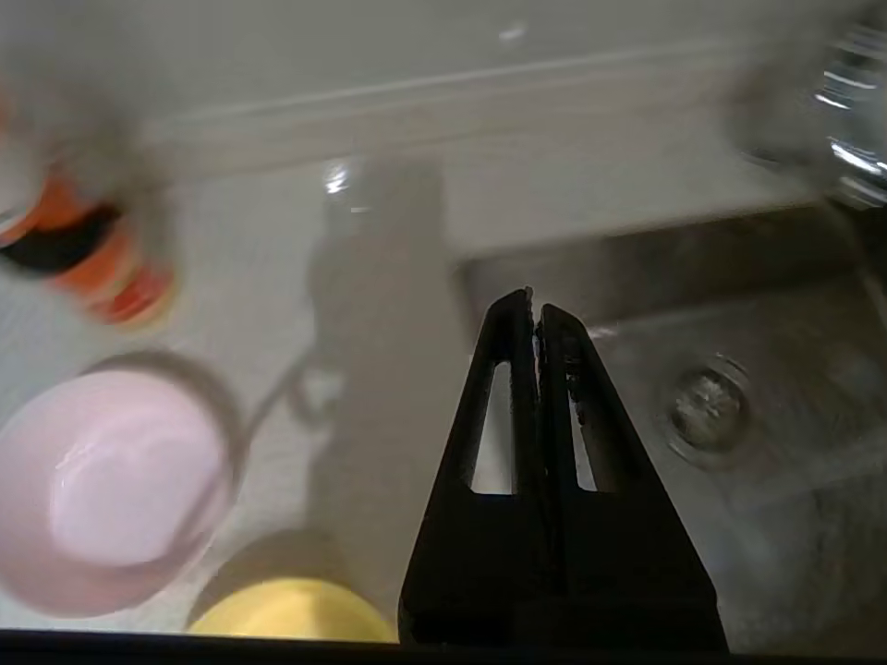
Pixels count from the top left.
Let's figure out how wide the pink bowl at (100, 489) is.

That'd be about 11.2 centimetres.

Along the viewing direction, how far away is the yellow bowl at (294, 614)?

Depth: 30.9 centimetres.

